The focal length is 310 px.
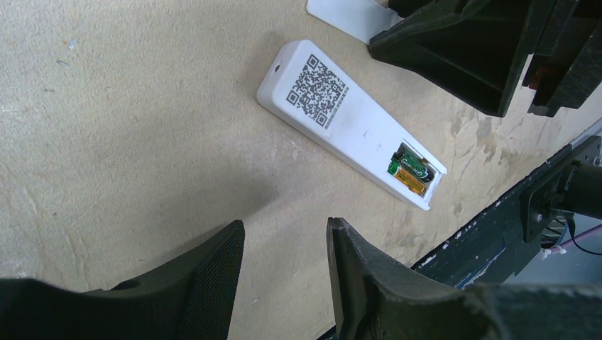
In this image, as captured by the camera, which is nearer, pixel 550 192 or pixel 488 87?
pixel 488 87

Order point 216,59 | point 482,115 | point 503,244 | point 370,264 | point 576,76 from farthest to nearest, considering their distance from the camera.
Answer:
point 503,244 → point 482,115 → point 216,59 → point 576,76 → point 370,264

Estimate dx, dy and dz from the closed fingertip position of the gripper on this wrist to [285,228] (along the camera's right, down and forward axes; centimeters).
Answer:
(-0.4, 0.9, 3.4)

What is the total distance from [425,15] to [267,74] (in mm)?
79

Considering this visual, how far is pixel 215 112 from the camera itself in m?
0.145

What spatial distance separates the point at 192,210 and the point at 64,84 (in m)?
0.072

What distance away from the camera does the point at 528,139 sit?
331mm

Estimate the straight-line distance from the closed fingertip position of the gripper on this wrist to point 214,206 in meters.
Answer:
0.040

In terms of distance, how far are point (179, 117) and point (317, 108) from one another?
0.211 ft

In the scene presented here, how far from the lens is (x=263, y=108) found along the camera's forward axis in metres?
0.158

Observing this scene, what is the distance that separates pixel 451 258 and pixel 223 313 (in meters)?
0.254

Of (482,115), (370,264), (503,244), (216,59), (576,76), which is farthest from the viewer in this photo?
(503,244)

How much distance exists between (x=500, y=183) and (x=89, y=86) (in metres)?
0.357

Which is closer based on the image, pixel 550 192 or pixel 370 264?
pixel 370 264

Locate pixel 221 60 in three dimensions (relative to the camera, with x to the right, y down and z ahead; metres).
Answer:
(-0.039, -0.052, 0.141)

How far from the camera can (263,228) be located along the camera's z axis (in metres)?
0.174

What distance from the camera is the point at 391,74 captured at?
200 millimetres

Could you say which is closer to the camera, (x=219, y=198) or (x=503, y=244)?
(x=219, y=198)

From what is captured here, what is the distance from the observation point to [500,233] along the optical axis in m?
0.336

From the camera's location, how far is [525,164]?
1.120 ft

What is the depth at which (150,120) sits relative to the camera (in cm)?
13.1

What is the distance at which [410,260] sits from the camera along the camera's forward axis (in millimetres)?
261

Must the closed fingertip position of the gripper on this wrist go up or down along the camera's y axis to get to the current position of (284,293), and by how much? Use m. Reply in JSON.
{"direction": "down", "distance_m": 0.053}

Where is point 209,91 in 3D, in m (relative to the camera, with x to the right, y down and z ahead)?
(-0.045, -0.038, 0.141)

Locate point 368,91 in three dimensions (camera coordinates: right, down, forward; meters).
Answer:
(0.040, -0.051, 0.193)

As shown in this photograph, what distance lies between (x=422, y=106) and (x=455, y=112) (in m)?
0.044

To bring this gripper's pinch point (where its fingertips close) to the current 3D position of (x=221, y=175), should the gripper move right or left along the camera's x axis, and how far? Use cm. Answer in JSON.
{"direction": "left", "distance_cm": 3.5}
